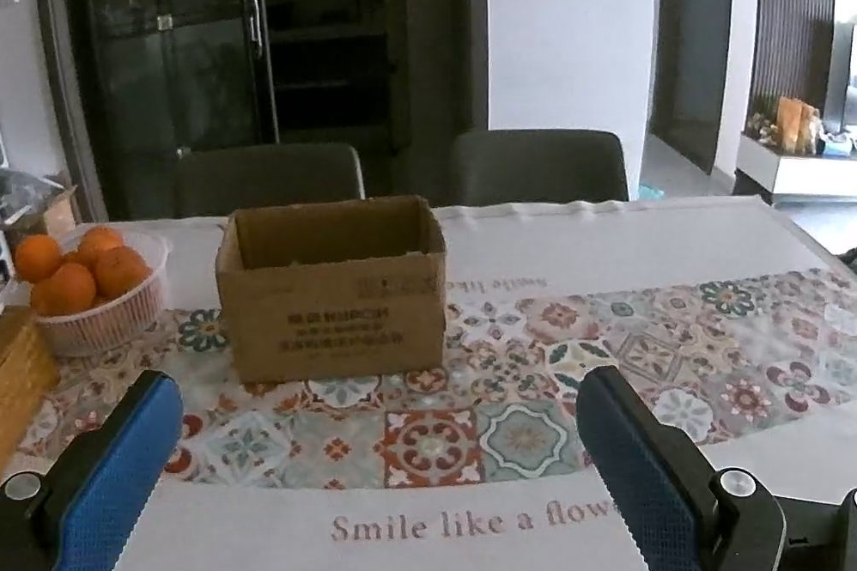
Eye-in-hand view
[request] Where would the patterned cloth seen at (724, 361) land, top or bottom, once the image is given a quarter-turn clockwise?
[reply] Bottom.
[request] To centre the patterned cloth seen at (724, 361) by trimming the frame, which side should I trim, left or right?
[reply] Left.
